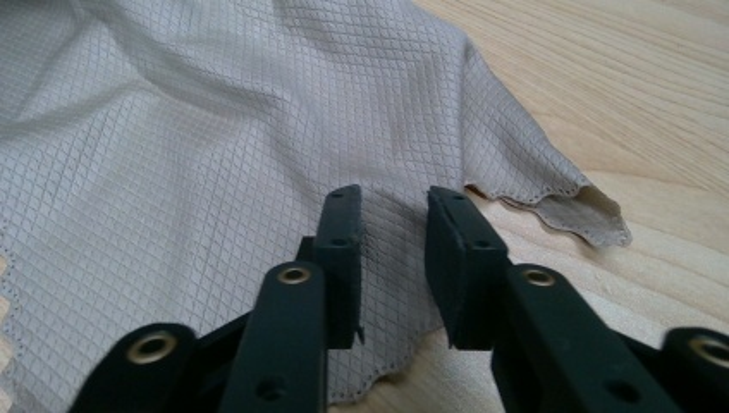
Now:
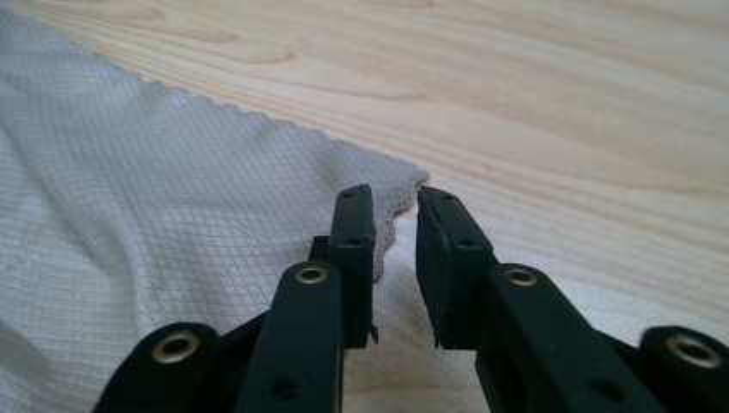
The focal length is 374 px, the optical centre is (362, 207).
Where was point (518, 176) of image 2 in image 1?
[707, 53]
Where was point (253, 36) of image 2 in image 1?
out of view
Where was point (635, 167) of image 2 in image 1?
out of view
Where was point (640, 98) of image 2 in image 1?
out of view
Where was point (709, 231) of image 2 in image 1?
out of view
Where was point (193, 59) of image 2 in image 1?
out of view
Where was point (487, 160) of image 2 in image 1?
[677, 39]
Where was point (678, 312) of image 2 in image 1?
out of view
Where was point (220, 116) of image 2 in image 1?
out of view
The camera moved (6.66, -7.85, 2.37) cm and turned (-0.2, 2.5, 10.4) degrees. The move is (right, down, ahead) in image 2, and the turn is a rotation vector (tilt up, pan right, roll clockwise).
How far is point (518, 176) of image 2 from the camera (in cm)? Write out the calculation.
In image 1: (707, 53)
Lens distortion: small
Without the rotation = (707, 53) rotated by (0.2, -2.5, -10.4) degrees = (647, 1)
Shift in y = 1 - 176 = -175 px
Pixels from centre = 1 - 207 = -206 px
Depth = (focal length × move down - pixels from centre × move ahead) / shift = (374 × (-7.85) - (-206) × 2.37) / (-175) = (-2935.9 - (-488.22)) / (-175) = -2447.68 / (-175) = 14.0 cm
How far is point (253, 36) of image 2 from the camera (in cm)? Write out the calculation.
In image 1: out of view, so can't triangulate
Depth by eye ≈ 18.2 cm
